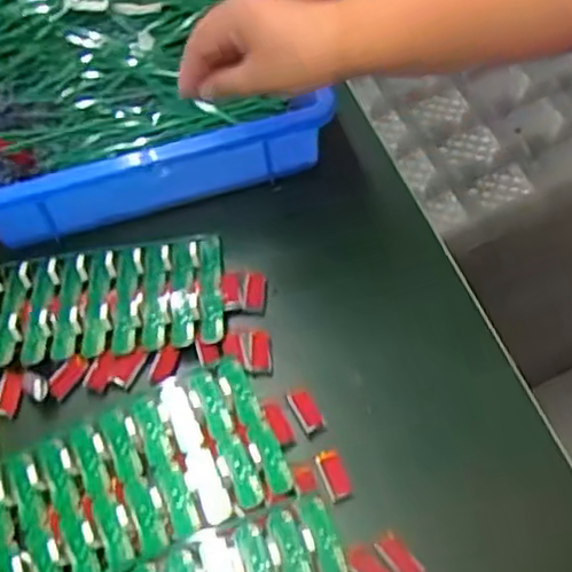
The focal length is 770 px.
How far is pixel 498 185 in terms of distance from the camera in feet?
2.963

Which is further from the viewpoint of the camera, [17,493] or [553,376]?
[553,376]

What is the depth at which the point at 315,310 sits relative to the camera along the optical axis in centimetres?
58.0

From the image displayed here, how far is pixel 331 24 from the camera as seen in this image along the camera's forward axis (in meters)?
0.419

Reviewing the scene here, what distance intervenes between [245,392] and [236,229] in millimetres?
146

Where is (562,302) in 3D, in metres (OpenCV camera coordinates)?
(0.390, 0.023, 1.072)

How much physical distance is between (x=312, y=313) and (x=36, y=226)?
0.219m

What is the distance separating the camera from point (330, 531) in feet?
1.531

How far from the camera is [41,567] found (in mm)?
478

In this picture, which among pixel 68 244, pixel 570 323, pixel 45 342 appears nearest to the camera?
pixel 45 342

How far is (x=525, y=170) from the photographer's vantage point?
0.905 meters

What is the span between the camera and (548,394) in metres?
1.222

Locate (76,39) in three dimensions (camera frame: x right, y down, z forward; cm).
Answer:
(-19.2, -22.5, 69.8)

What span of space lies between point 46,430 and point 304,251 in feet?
0.747

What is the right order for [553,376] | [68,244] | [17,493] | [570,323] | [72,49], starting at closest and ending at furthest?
1. [17,493]
2. [68,244]
3. [72,49]
4. [570,323]
5. [553,376]

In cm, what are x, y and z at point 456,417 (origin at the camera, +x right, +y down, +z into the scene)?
(11.9, 9.2, 53.8)

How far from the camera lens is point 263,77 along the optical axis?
454 mm

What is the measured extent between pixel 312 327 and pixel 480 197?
409 mm

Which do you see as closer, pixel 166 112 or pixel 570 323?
pixel 166 112

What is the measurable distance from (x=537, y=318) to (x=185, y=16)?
2.164ft

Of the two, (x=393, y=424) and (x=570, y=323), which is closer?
(x=393, y=424)

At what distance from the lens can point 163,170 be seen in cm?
56.8

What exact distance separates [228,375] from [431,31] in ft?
0.860
